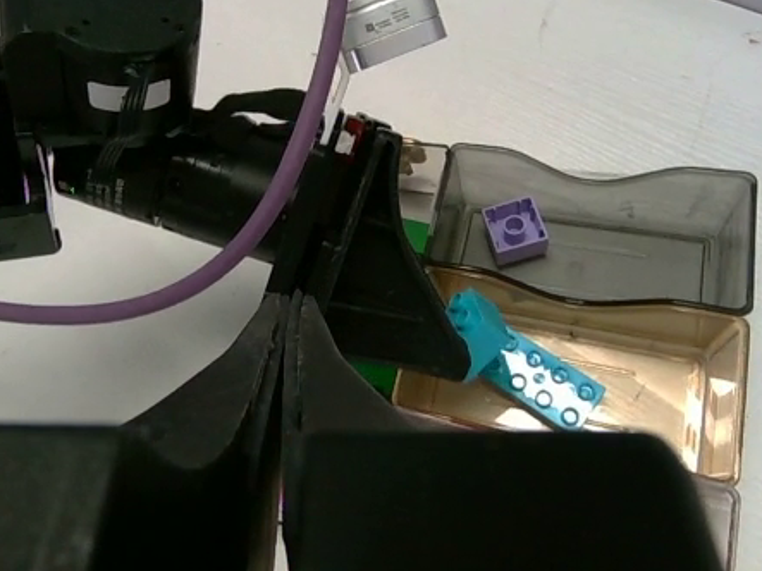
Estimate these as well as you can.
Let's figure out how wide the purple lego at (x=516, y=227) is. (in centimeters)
That'd be about 3 centimeters.
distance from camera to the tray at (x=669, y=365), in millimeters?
378 millimeters from the camera.
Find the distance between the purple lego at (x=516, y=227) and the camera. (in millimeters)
The purple lego at (x=516, y=227) sits about 420 millimeters away.
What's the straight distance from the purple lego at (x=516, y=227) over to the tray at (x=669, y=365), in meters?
They're about 0.12 meters apart.
